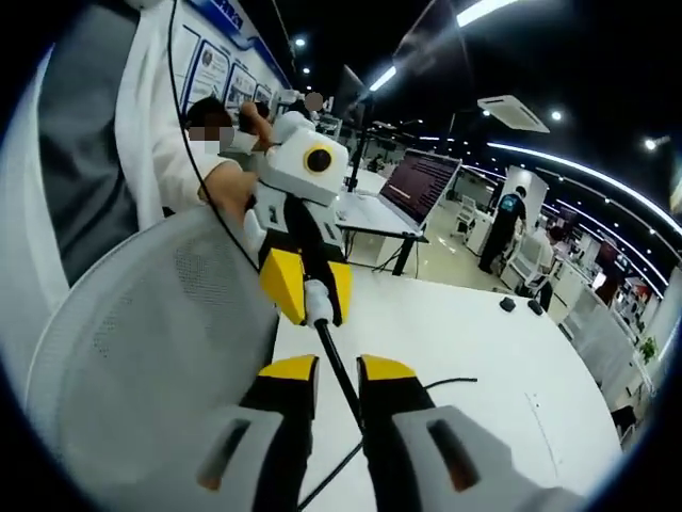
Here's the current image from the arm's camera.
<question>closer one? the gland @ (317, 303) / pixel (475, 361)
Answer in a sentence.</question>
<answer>Between the gland @ (317, 303) and pixel (475, 361), the one more in the foreground is the gland @ (317, 303).</answer>
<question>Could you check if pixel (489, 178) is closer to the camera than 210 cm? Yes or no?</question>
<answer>No.</answer>
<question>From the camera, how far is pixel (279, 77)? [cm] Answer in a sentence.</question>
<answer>Pixel (279, 77) is at a depth of 280.2 cm.</answer>
